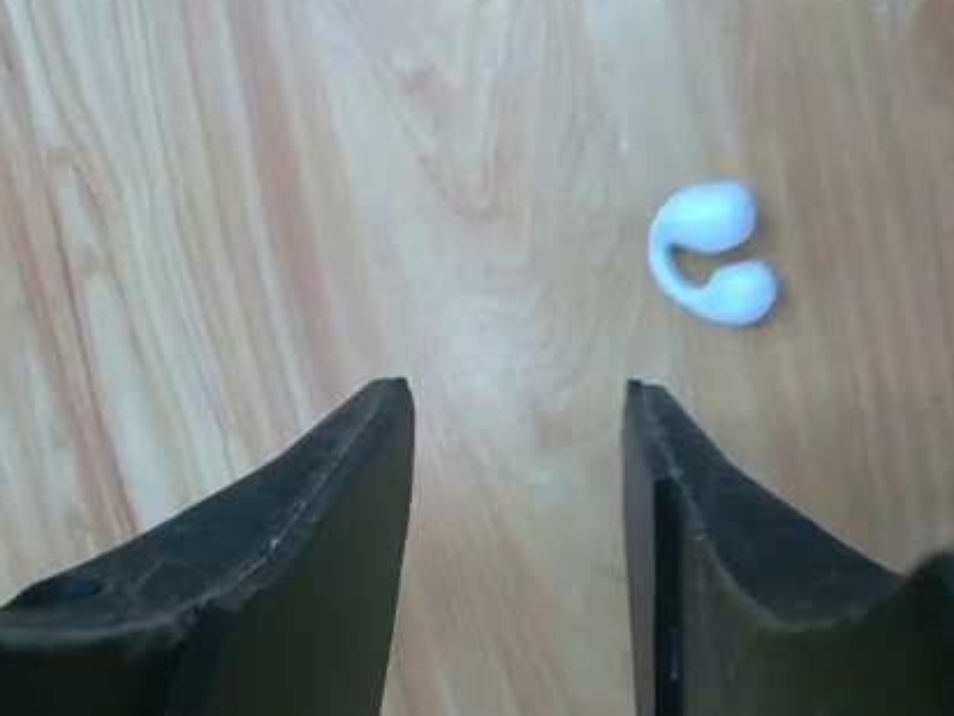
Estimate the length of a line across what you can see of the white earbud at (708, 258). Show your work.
Physical size ~ 2.7 cm
Edges: (690, 189), (727, 326)
Size in the image = sqrt((727 - 690)**2 + (326 - 189)**2) = 142 px
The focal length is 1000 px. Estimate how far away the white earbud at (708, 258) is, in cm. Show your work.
Depth = focal length * physical size / size in the image = 1000 * 2.7 / 142 = 19.0 cm
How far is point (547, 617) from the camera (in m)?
0.213
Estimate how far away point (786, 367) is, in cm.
19.6
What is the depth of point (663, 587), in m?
0.083
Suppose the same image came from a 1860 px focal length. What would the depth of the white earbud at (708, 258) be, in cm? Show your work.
Depth = focal length * physical size / size in the image = 1860 * 2.7 / 142 = 35.4 cm
